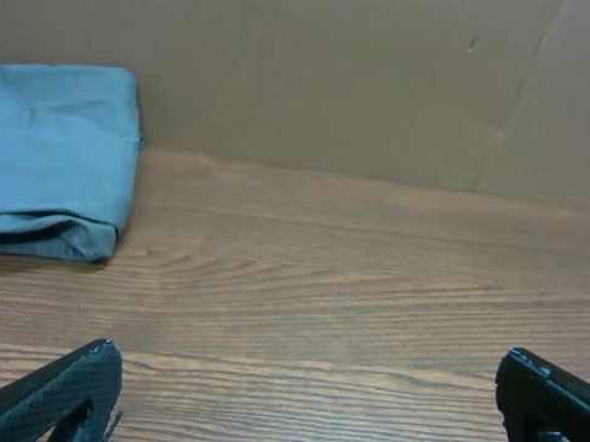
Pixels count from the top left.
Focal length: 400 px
**Distance of the spot at (357,125) from camera < 270 millimeters? (yes/no)**
No

**Distance of the spot at (484,317) from camera < 200 millimeters? (yes/no)**
No

**Distance of the spot at (318,316) from camera < 210 millimeters? (yes/no)**
No

**Distance of the spot at (309,292) from camera < 800 millimeters? (yes/no)**
Yes

**Distance of the spot at (65,139) from camera < 800 millimeters? (yes/no)**
Yes

**Distance of the spot at (188,44) from camera < 210 millimeters? (yes/no)**
No

**Camera-to-spot at (347,128) range (millimeters)?**
587 millimeters

**how far is the spot at (318,316) from the spot at (484,317) in real life
(Unit: millimeters)**
169 millimeters

